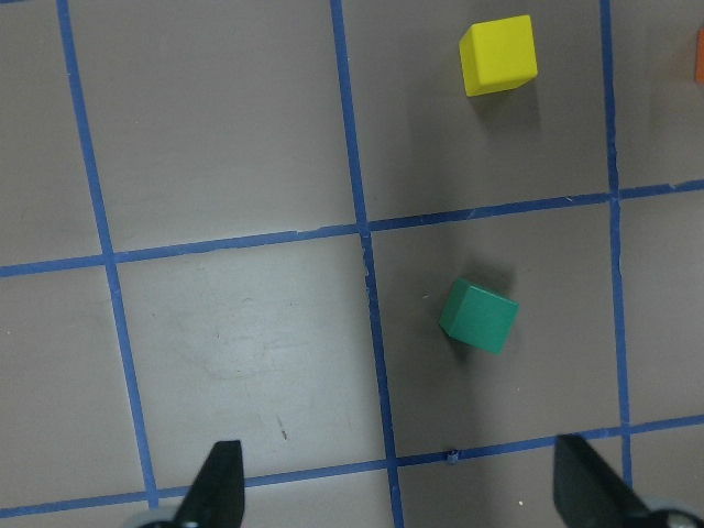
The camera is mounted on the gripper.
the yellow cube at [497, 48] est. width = 6.1 centimeters
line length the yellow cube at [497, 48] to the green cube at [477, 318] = 22.1 centimeters
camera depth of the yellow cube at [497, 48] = 41.5 centimeters
